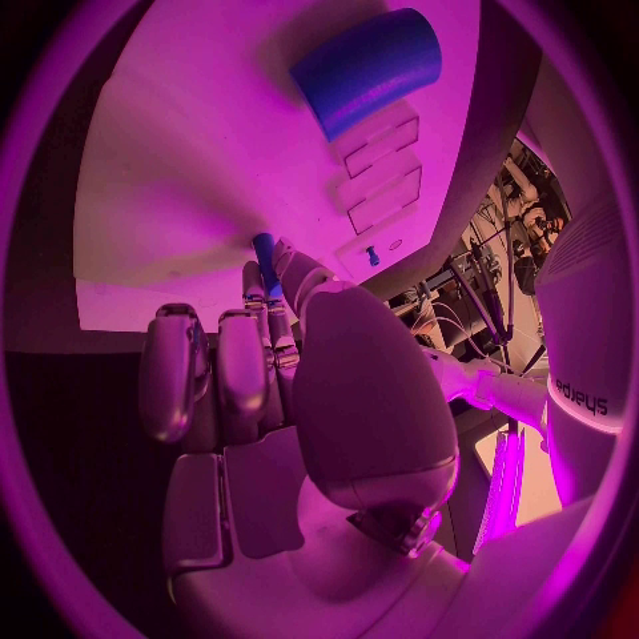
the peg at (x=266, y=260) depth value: 12.6 cm
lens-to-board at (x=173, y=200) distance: 8.0 cm
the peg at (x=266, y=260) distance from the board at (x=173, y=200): 7.2 cm
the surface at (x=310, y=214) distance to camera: 14.4 cm
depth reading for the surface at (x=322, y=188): 12.3 cm
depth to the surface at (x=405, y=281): 51.4 cm
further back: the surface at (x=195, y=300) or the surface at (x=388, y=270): The surface at (x=388, y=270)
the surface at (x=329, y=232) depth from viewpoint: 17.4 cm
